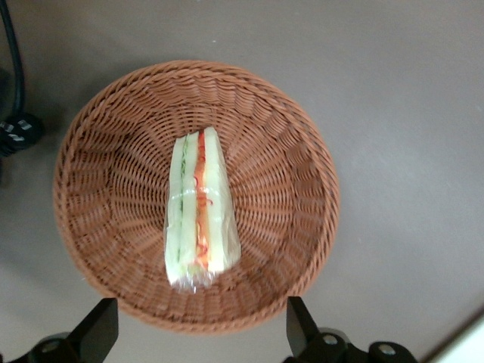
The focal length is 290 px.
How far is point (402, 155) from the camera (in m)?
0.34
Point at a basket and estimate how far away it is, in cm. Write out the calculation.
Position in the image: (287, 151)
Edges: (54, 197), (339, 197)
Span in the image = 339 - 54 = 285 px
True span: about 29.3 cm
Depth = focal length * true span / span in the image = 290 * 29.3 / 285 = 29.8 cm
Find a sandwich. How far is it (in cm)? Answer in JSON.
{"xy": [197, 215], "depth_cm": 25.5}
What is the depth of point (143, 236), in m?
0.35
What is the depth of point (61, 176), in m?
0.30
